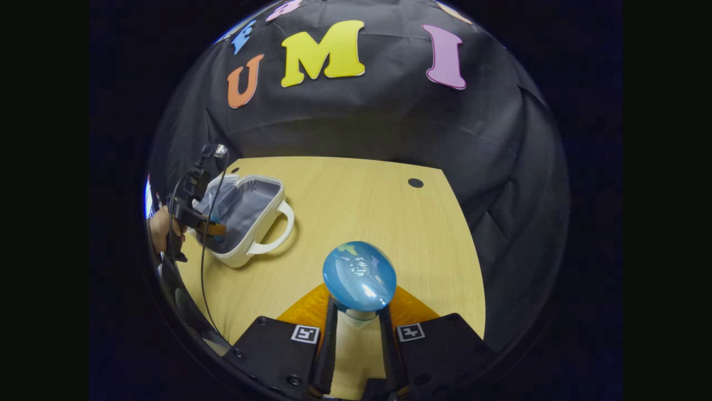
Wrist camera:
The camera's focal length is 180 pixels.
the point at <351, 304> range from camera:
79 millimeters
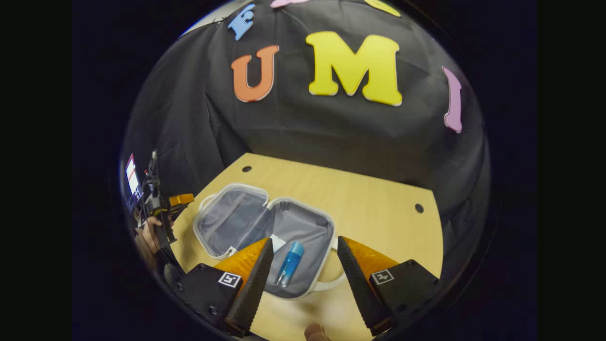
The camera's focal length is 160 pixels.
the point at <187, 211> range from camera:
483 millimeters
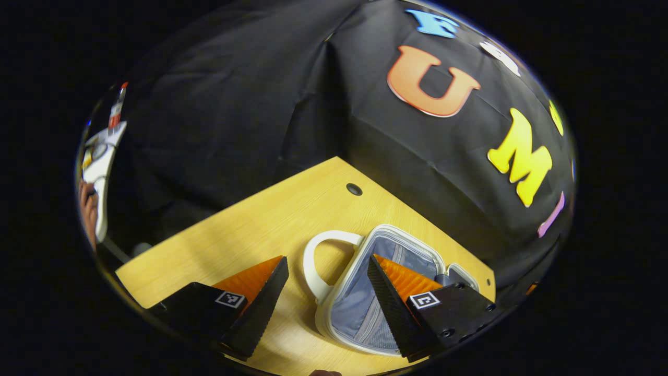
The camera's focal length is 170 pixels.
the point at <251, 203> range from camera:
253 millimeters
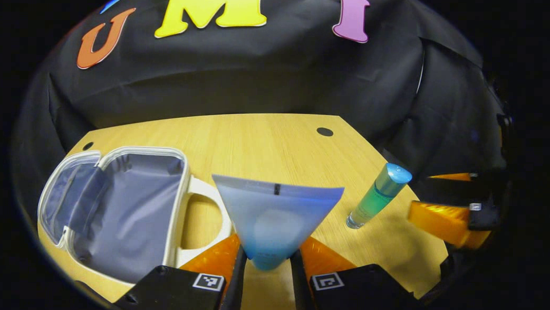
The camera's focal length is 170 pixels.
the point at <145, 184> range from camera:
243 millimeters
